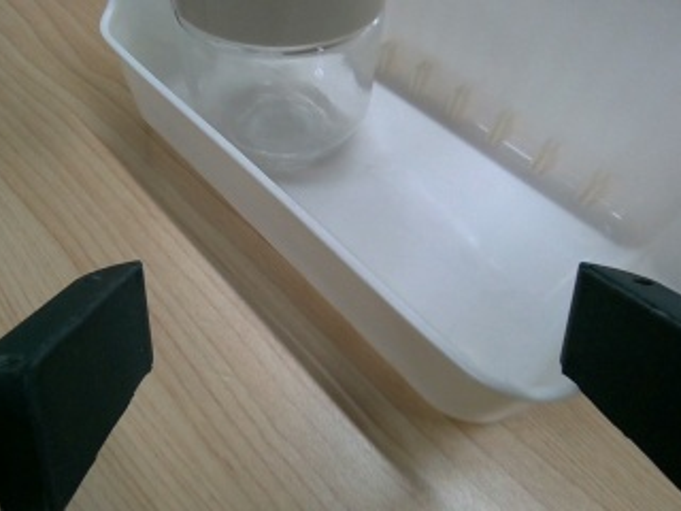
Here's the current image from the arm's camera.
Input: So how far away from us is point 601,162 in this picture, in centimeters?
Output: 20.2
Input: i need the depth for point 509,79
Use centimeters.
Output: 21.4
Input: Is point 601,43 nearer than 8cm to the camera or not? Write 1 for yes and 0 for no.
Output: 0
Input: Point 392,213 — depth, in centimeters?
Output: 20.5
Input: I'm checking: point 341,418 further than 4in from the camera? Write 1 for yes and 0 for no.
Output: 1
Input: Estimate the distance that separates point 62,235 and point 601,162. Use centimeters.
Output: 22.9
